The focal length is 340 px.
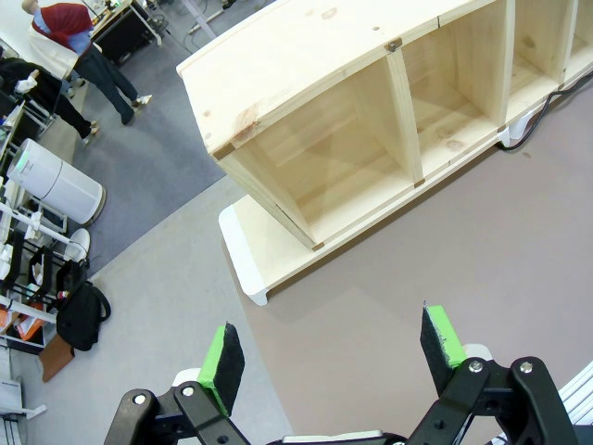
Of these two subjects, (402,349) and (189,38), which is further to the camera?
(189,38)

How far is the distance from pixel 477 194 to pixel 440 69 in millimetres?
240

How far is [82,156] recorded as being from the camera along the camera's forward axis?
2.936m

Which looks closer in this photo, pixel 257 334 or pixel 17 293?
pixel 257 334

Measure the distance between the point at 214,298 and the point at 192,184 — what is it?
784 millimetres

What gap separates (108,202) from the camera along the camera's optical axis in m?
2.372

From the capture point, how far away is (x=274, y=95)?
0.966ft

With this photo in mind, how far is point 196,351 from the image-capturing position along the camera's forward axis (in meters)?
1.559

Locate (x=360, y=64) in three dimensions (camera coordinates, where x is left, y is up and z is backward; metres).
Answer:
(-0.060, 0.152, -0.285)

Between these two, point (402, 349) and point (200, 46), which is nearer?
point (402, 349)

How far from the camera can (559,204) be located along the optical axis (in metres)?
0.450

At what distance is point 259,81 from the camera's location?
12.25 inches

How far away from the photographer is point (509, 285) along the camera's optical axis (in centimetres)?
44.5

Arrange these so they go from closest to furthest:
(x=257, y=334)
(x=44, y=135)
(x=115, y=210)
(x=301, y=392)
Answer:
1. (x=301, y=392)
2. (x=257, y=334)
3. (x=115, y=210)
4. (x=44, y=135)

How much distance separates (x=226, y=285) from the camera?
1.645 m

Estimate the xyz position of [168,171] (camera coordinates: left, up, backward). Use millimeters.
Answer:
(892, 386, -2204)

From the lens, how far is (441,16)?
0.269m

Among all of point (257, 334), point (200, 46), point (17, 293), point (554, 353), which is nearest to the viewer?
point (554, 353)

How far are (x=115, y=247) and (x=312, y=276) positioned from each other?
202.1 cm

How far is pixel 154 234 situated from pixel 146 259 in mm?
168

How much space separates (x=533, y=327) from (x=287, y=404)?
0.413 metres

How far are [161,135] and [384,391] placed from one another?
249.4 centimetres

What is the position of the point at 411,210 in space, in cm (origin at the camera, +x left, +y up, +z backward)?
(-19.9, 2.9, -55.5)
